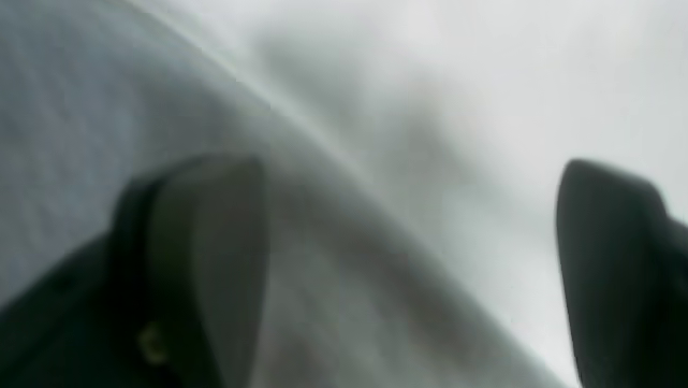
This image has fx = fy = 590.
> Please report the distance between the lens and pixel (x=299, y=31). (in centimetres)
17.5 centimetres
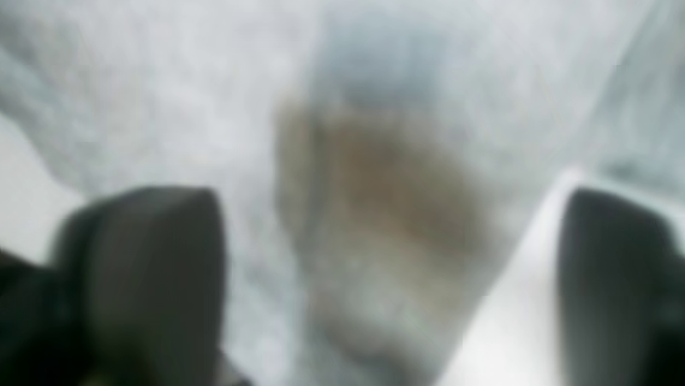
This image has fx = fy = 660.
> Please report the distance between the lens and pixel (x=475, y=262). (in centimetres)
12.1 centimetres
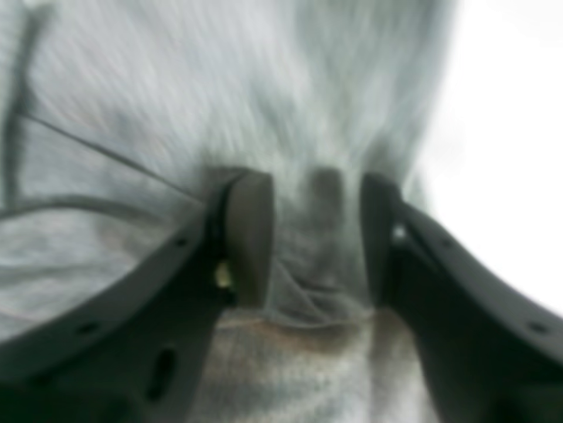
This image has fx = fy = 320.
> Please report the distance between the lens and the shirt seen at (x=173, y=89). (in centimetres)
10.6 centimetres
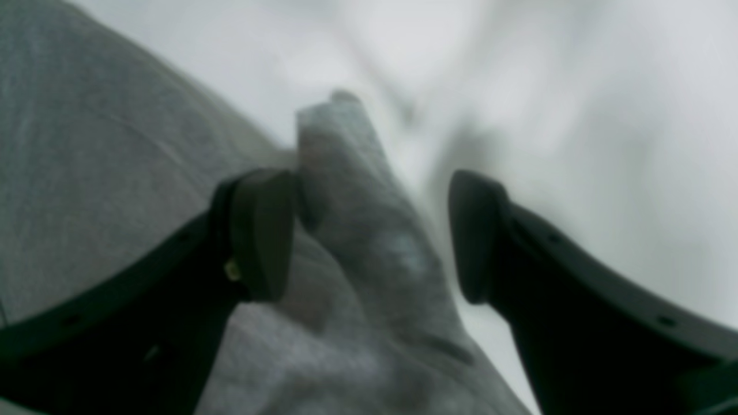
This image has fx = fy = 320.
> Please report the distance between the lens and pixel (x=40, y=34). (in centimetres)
19.2 centimetres
